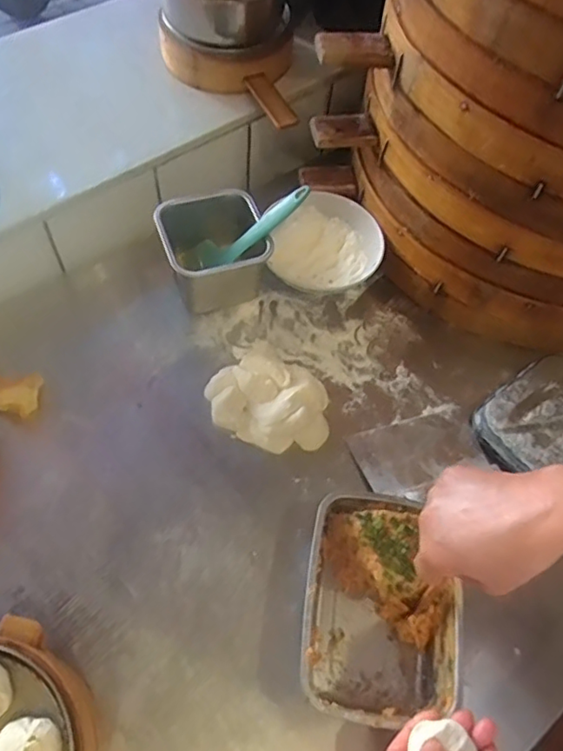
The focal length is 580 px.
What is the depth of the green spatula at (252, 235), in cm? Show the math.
Edge pixels: (191, 260), (309, 193)
Physical span ≈ 16.0 cm
Apparent span = √((309 - 191)² + (260 - 193)²) = 136 px
Depth = focal length × physical span / apparent span = 580 × 16.0 / 136 = 68.2 cm
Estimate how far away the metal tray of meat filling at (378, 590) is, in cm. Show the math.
Edge pixels: (381, 495), (381, 729)
Physical span ≈ 21.2 cm
Apparent span = 729 - 495 = 234 px
Depth = focal length × physical span / apparent span = 580 × 21.2 / 234 = 52.5 cm
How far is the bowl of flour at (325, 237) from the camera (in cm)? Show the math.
Edge pixels: (272, 243), (385, 243)
Physical span ≈ 14.9 cm
Apparent span = 385 - 272 = 113 px
Depth = focal length × physical span / apparent span = 580 × 14.9 / 113 = 76.5 cm
